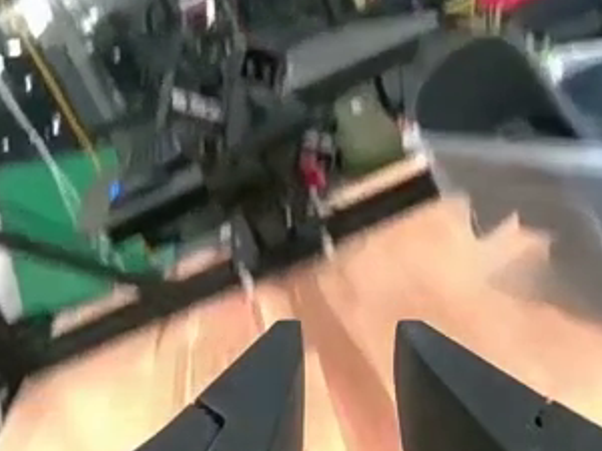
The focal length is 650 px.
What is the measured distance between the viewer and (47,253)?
0.77m

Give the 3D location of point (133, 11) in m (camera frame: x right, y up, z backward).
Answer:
(-1.008, 1.292, -3.895)

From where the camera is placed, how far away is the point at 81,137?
13.320 feet

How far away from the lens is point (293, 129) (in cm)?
71.1

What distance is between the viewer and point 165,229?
1.22 metres

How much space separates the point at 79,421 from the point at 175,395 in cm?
11.7

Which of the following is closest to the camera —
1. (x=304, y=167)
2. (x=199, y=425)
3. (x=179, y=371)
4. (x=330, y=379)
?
(x=199, y=425)

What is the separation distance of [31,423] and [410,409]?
70.2 centimetres

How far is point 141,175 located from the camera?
1.23 metres

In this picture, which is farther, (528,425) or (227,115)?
(227,115)

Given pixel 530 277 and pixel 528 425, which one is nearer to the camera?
pixel 528 425

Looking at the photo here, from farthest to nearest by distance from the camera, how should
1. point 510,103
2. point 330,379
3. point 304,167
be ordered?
point 304,167, point 330,379, point 510,103

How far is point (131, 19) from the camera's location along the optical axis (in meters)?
3.91

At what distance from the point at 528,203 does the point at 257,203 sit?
15.59 inches

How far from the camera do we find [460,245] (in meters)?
0.67

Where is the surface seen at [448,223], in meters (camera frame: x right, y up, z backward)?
(0.165, 0.002, -0.726)

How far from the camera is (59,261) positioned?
77.0 centimetres

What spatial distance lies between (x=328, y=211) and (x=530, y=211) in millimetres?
450

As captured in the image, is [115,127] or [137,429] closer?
[137,429]

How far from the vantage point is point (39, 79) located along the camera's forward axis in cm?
393.0

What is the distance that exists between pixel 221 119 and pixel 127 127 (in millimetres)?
3616

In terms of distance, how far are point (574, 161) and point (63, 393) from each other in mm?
601

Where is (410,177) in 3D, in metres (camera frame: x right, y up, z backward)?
(0.148, 0.065, -0.883)
